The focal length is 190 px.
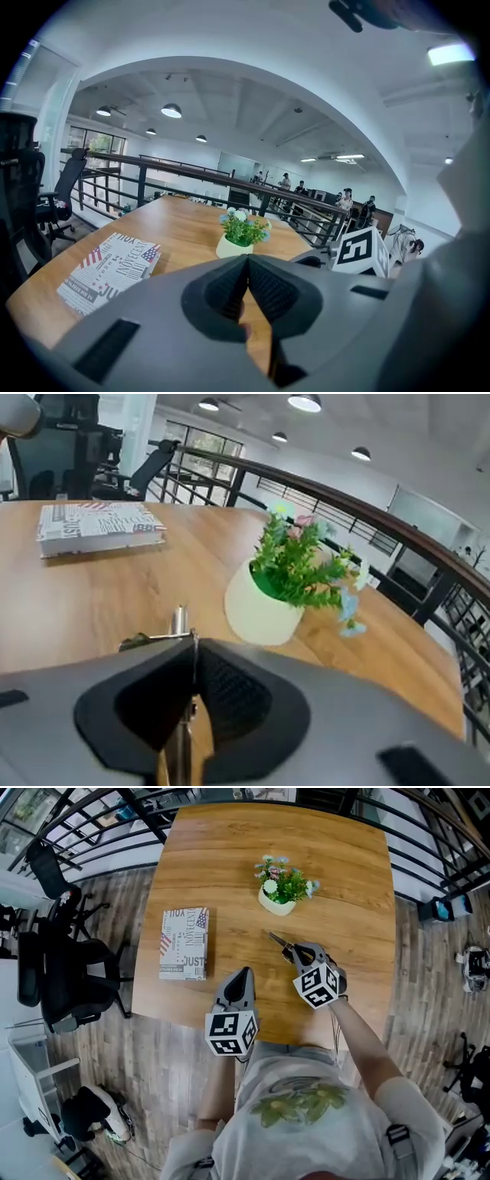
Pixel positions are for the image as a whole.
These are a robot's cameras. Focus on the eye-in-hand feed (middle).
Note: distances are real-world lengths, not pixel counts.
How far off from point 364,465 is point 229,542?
633.2 cm

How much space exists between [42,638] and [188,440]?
6.335 meters

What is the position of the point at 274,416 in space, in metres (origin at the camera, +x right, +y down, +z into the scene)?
(1.283, -5.424, 4.666)

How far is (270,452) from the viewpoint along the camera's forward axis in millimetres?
6175

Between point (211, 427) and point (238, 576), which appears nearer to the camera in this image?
point (238, 576)

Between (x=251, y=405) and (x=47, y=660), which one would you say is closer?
(x=47, y=660)

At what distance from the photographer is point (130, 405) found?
170.2cm

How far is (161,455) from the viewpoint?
1.450 metres

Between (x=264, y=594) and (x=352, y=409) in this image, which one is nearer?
(x=264, y=594)

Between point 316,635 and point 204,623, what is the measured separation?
0.640 feet

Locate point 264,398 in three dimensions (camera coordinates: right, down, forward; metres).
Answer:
(0.967, -5.432, 3.941)

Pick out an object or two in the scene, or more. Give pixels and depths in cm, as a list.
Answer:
- wooden table (28, 597): 15.2 cm

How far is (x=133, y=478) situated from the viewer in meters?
1.515

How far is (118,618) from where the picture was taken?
20.9 cm

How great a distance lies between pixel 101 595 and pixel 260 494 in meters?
7.514

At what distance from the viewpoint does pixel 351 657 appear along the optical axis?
0.326 meters

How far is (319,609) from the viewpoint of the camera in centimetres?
40.3

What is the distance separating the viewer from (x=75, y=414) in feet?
1.200
